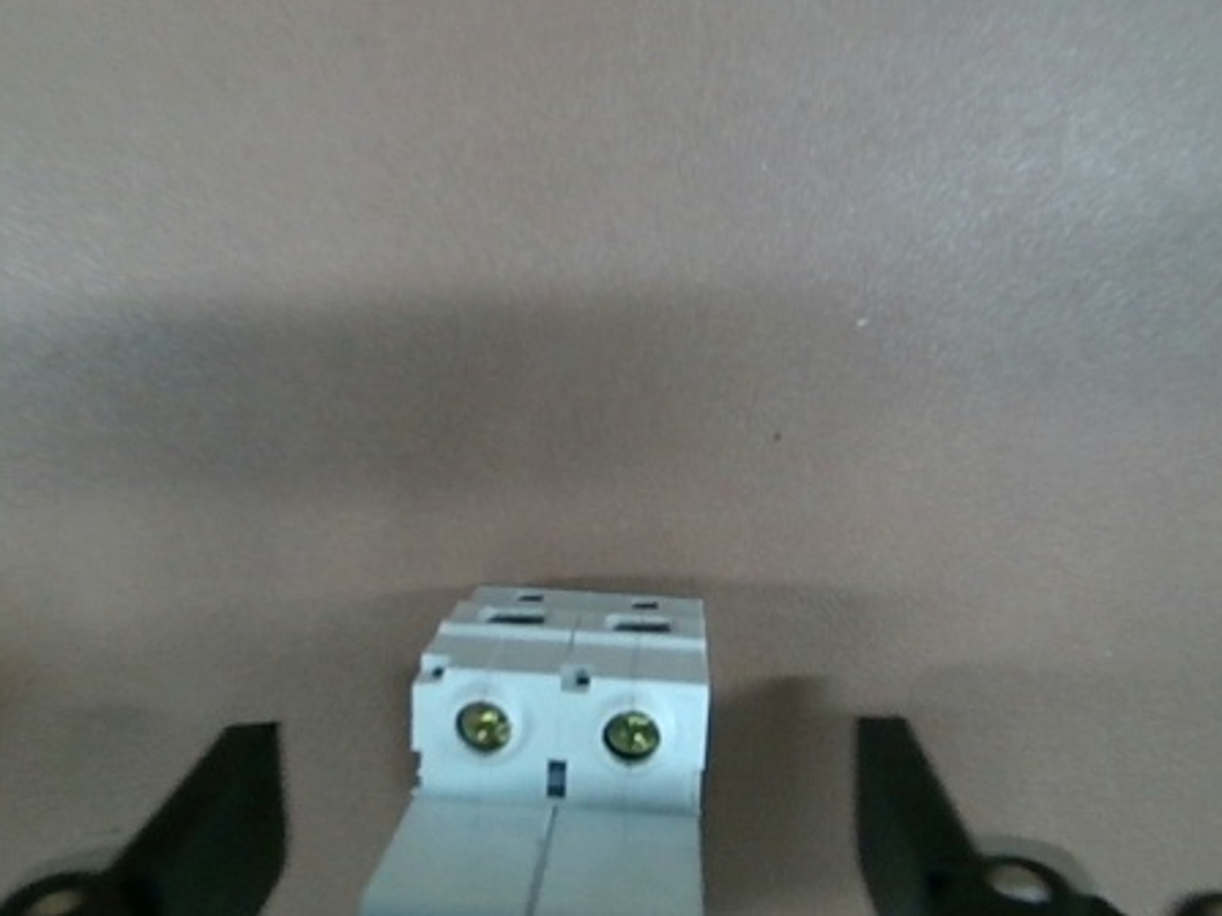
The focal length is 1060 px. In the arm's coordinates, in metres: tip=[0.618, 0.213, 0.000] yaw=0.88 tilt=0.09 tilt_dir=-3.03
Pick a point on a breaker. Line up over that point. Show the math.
Breaker: pixel (550, 807)
Where the gripper would land: (568, 747)
Gap right in the image ~ 0.003 m
Gap up in the image ~ 0.006 m (measured in the arm's xy plane; from this camera angle, the point appears below the landing spot)
Image right, in the arm's axes = (cos(yaw), sin(yaw)) = (cos(0.88), sin(0.88)) = (0.637, 0.771)
Image up, in the arm's axes = (-sin(yaw), cos(yaw)) = (-0.771, 0.637)
Move = gap right * image right + gap up * image up = 0.003 * (0.637, 0.771) + 0.006 * (-0.771, 0.637) = (-0.003, 0.006) m
Target = tip + move = (0.618, 0.213) + (-0.003, 0.006) = (0.615, 0.219) m
Distance to move = sqrt((-0.003)**2 + 0.006**2) = 0.007 m
Lined up to begin with (within 0.02 m)? 0.007 < 0.02, so yes
